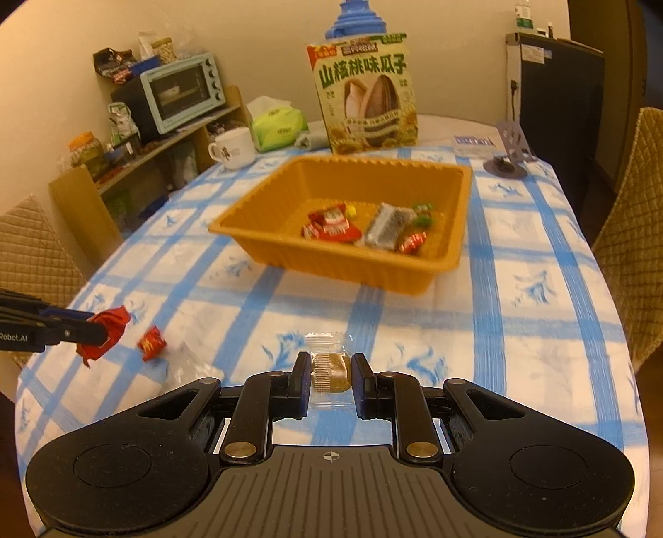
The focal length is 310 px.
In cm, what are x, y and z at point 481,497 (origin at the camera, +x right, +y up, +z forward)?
(2.6, -3.7, 4.0)

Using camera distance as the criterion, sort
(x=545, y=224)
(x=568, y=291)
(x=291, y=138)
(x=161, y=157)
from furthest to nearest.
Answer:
(x=161, y=157), (x=291, y=138), (x=545, y=224), (x=568, y=291)

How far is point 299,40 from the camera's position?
1.019m

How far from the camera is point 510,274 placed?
301 millimetres

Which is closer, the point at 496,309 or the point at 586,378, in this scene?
the point at 586,378

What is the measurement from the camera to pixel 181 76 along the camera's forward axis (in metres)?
1.018

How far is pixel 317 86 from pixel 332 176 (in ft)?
0.716

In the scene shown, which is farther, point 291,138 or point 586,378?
point 291,138

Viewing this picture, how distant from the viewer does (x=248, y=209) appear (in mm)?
382

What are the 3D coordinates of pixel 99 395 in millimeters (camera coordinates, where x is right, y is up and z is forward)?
(-266, -125, 265)

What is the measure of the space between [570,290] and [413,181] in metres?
0.246

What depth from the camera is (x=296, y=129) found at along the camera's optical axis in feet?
2.316

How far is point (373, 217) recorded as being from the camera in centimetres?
37.7

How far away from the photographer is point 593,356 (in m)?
0.207

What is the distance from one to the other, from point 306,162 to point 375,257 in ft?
0.881

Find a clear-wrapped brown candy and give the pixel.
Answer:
(330, 368)

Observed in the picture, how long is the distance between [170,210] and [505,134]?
0.663 meters

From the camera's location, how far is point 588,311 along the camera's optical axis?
0.794 ft
